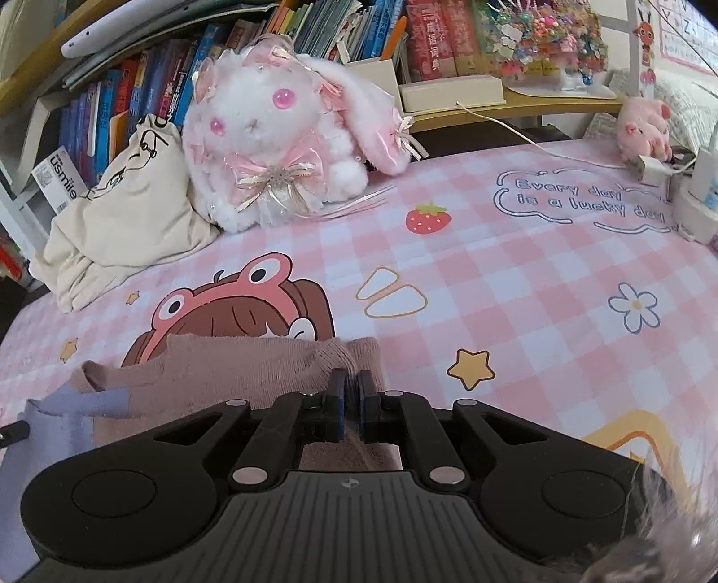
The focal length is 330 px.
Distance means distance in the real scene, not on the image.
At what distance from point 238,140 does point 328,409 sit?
9.63 inches

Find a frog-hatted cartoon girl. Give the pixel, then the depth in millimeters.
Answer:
(234,310), 252 millimeters

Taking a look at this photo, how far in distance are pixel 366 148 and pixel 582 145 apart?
0.901 ft

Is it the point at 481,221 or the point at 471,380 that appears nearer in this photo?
the point at 471,380

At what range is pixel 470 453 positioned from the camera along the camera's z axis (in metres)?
0.069

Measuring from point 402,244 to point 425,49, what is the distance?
0.874 feet

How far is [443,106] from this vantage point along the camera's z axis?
1.070 feet

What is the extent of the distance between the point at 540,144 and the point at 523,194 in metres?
0.125

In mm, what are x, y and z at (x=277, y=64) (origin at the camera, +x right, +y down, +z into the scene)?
(-58, -193, 223)

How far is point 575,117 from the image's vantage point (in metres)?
0.538

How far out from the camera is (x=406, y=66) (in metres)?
0.324

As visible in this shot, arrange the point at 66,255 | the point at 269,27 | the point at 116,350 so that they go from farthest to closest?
the point at 66,255 > the point at 269,27 > the point at 116,350

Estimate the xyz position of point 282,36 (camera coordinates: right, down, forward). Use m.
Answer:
(-0.059, -0.240, 0.233)

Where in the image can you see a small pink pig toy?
[644,130]

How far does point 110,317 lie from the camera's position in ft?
0.982

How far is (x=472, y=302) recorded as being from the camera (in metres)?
0.201

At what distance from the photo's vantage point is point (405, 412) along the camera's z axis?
8.4 cm

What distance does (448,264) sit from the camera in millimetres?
228

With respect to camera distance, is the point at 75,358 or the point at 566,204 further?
the point at 75,358
